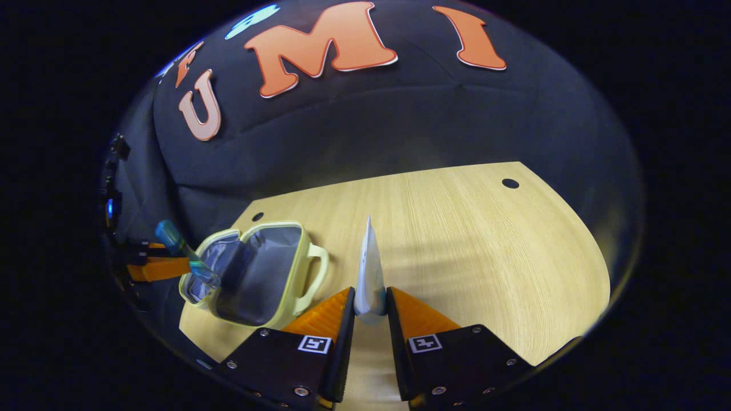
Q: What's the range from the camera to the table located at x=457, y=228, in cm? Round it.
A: 37 cm.
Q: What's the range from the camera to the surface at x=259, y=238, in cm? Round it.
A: 44 cm.
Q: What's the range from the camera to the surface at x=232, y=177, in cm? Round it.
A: 58 cm.
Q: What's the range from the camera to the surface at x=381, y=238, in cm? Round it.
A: 41 cm.
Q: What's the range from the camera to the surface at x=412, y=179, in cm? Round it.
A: 56 cm.
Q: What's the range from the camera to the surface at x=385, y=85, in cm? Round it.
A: 35 cm.
